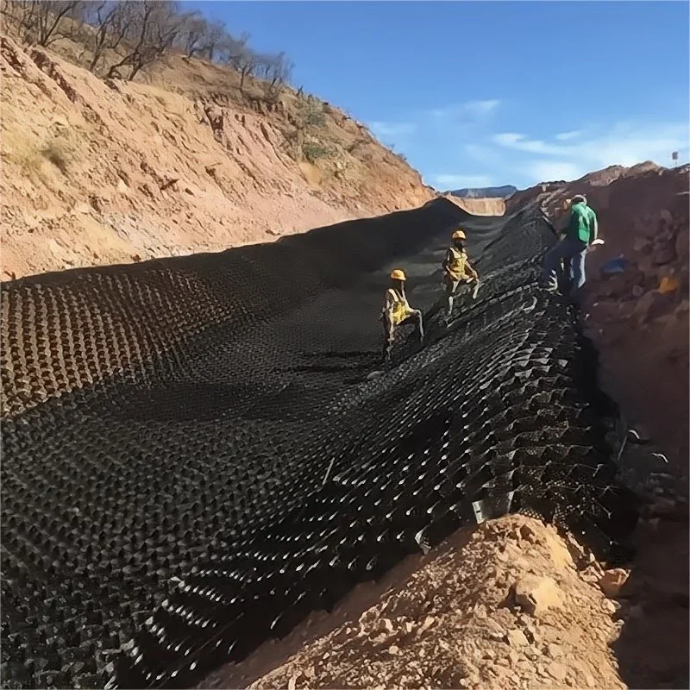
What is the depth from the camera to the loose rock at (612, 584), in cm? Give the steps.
Edge pixels: (623, 569), (607, 596)
Actual span across the line of sight ≈ 17.6 cm
Apparent span = √((623 - 607)² + (596 - 569)²) = 31 px
Focal length ≈ 680 px
Depth = focal length × actual span / apparent span = 680 × 17.6 / 31 = 386.1 cm
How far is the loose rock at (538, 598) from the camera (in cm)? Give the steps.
Edge pixels: (513, 596), (564, 596)
Actual span across the line of sight ≈ 25.1 cm
Apparent span = 564 - 513 = 51 px
Depth = focal length × actual span / apparent span = 680 × 25.1 / 51 = 334.7 cm
